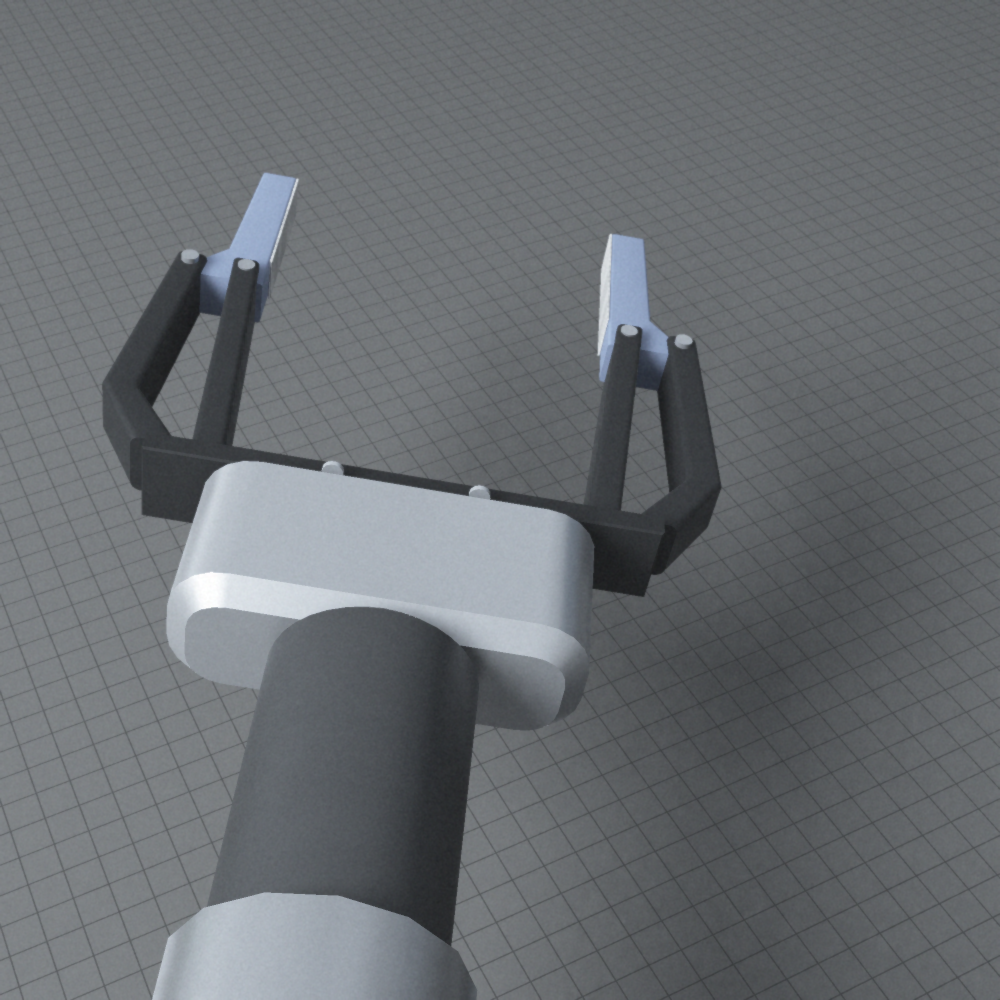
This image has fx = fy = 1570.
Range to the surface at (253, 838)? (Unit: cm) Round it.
28 centimeters
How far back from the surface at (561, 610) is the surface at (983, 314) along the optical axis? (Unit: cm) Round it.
26 centimeters
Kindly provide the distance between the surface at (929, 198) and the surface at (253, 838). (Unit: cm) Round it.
47 centimeters
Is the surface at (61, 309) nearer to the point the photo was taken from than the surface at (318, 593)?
no
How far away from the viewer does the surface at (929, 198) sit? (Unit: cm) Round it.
65 centimeters
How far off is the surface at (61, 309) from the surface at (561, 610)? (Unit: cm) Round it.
34 centimeters
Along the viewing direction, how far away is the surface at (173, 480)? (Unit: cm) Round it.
36 centimeters
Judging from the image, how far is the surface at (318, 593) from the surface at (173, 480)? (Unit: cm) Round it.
6 centimeters
